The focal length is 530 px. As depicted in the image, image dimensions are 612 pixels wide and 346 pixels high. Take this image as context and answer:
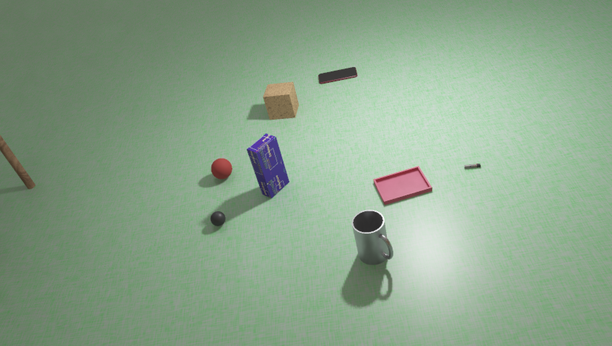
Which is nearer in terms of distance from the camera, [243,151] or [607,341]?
[607,341]

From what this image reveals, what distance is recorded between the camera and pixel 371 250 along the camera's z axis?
4.167 feet

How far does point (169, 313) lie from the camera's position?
1318 mm

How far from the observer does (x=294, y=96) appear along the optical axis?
1875 millimetres

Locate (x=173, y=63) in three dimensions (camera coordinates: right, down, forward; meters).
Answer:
(-0.607, -0.504, 2.430)

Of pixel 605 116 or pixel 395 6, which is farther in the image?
pixel 395 6

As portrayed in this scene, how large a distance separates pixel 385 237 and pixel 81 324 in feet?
2.619

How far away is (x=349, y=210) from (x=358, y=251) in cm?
18.2

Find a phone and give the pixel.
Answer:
(338, 75)

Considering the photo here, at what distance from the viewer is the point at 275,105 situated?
185.4cm

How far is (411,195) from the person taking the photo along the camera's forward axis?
1.454 metres

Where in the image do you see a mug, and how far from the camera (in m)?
(372,241), 1.251 m

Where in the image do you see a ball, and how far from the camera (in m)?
[221, 169], 1.646 m

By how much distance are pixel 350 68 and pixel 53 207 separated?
1.173 meters

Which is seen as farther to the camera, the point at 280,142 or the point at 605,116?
the point at 280,142

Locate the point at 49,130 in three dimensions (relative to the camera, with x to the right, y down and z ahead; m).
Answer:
(-1.053, -0.173, 2.175)

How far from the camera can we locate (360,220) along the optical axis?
4.271 feet

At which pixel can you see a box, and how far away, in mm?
(268, 165), 1516 mm

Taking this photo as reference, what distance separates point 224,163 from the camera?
5.424ft

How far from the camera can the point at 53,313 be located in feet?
4.582

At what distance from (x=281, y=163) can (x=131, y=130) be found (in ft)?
2.577
